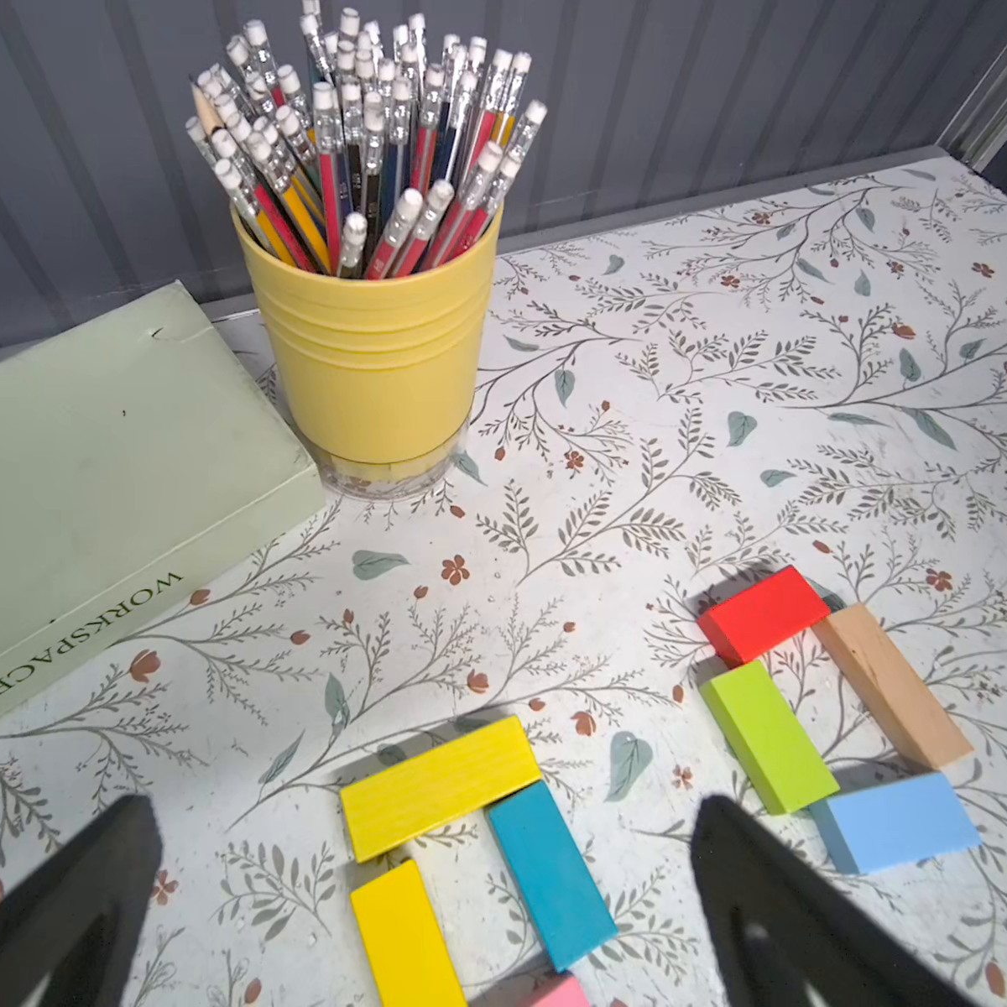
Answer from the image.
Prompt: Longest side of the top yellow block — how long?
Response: 0.089 meters

